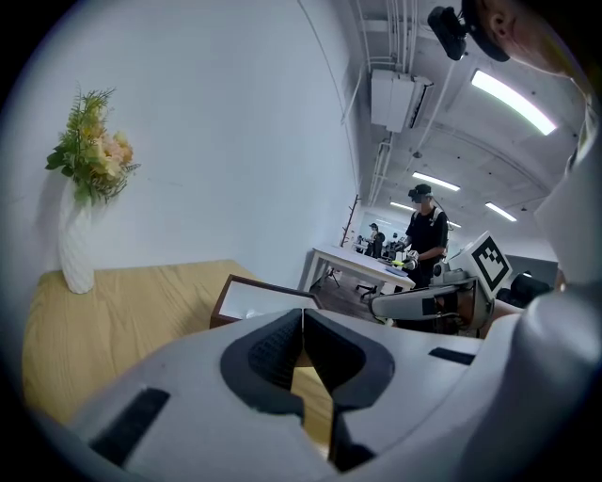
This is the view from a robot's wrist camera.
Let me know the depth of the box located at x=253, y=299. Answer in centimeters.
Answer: 28.0 cm
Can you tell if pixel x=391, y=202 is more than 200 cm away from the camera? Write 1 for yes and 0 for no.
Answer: 1
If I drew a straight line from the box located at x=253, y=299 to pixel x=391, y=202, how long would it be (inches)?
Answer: 182.1 in
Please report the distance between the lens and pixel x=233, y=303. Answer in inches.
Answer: 10.6 in
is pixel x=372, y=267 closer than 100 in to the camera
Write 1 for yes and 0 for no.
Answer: 1
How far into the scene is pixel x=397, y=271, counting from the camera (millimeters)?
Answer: 1270 mm
